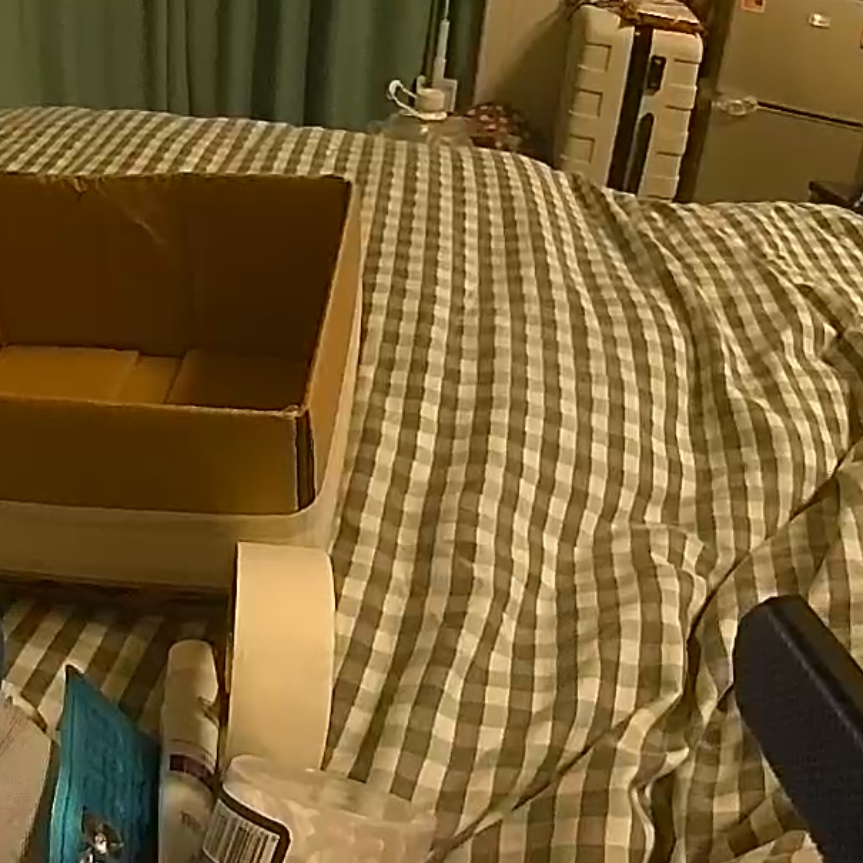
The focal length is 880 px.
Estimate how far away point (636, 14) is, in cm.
172.2
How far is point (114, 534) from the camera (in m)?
0.304
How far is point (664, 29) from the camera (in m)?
1.704
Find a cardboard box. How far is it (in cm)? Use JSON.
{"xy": [52, 357], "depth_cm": 47.7}
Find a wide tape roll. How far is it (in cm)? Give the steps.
Pixel: (281, 621)
Opposite edges: (230, 652), (333, 658)
Size in the image = √((333 − 230)² + (658 − 652)²) = 103 px
True size ≈ 3.0 cm
Depth = focal length × true size ÷ size in the image = 880 × 3.0 ÷ 103 = 25.6 cm
